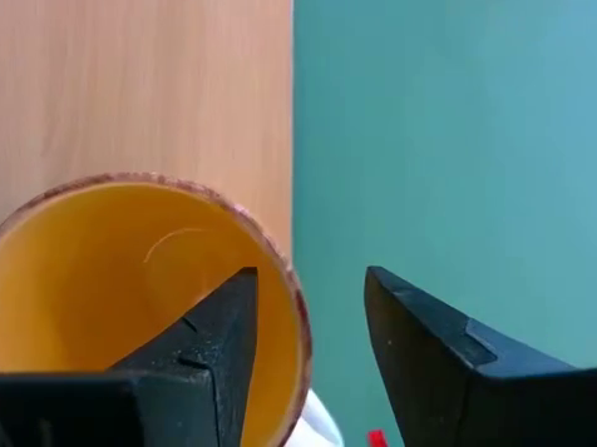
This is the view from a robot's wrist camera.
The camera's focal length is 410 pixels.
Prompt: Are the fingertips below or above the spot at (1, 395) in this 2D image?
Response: above

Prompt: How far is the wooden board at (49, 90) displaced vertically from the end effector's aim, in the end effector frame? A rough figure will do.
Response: up: 5 cm

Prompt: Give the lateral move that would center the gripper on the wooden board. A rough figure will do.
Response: left: 12 cm

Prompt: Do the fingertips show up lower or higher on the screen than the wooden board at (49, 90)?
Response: lower

